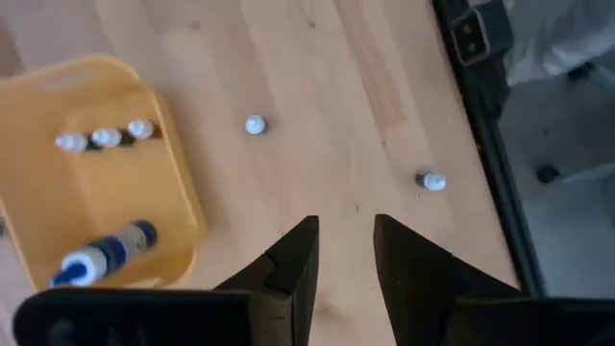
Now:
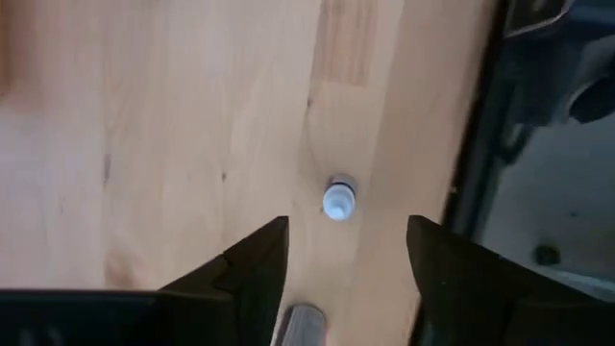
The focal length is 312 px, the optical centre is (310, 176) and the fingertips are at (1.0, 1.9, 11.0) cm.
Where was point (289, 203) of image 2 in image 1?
[400, 201]
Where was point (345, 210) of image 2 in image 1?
[444, 181]
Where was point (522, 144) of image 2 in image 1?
[499, 106]
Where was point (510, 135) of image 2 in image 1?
[490, 104]
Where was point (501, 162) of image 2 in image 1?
[493, 119]
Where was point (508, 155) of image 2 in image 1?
[495, 114]
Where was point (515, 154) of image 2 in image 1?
[499, 112]
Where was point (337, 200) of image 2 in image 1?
[435, 179]
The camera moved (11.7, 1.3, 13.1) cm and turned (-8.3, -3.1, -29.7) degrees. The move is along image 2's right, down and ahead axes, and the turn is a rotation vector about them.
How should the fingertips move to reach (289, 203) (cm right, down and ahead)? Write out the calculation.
Same point in image 1: (400, 201)
Lens distortion: small
Without the rotation = (400, 201) rotated by (8.3, 3.1, 29.7) degrees = (404, 204)
Parallax in x = 404 − 289 = 115 px
Pixels from centre = 404 − 310 = 94 px
Depth = (focal length × move right − pixels from centre × move ahead) / parallax = (312 × 11.7 − 94 × 13.1) / 115 = (3650.4 − 1231.4) / 115 = 2419 / 115 = 21.0 cm
Right of the camera = (x − centre x) × depth / focal length = (289 − 310) × 21.0 / 312 = -1.4 cm
Down from the camera = (y − centre y) × depth / focal length = (203 − 176) × 21.0 / 312 = 1.8 cm
From the fingertips = (right, down, depth) − fingertips = (-1.4, 1.8, 21.0) − (1.0, 1.9, 11.0) = (-2.4, -0.1, 10.0) cm
Between the fingers? no
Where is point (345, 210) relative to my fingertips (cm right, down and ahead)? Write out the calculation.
Same point in image 1: (444, 181)
Lens distortion: small
Without the rotation = (444, 181) rotated by (8.3, 3.1, 29.7) degrees = (454, 209)
Parallax in x = 454 − 345 = 109 px
Pixels from centre = 454 − 310 = 144 px
Depth = (focal length × move right − pixels from centre × move ahead) / parallax = (312 × 11.7 − 144 × 13.1) / 109 = (3650.4 − 1886.4) / 109 = 1764 / 109 = 16.2 cm
Right of the camera = (x − centre x) × depth / focal length = (345 − 310) × 16.2 / 312 = 1.8 cm
Down from the camera = (y − centre y) × depth / focal length = (210 − 176) × 16.2 / 312 = 1.8 cm
From the fingertips = (right, down, depth) − fingertips = (1.8, 1.8, 16.2) − (1.0, 1.9, 11.0) = (0.8, -0.1, 5.2) cm
Between the fingers? no
